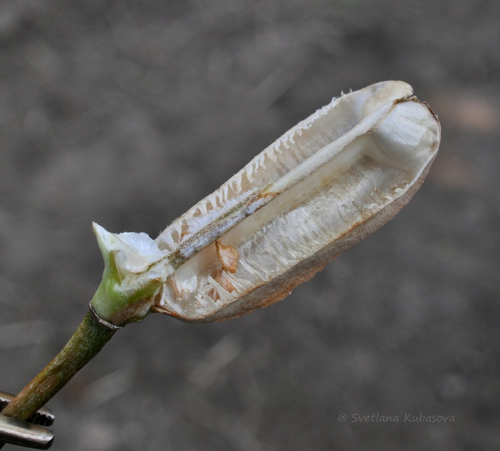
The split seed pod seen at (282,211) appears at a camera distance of eighty-eight millimetres.
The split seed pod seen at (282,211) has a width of sixteen millimetres.
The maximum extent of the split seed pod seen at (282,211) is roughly forty-eight millimetres.
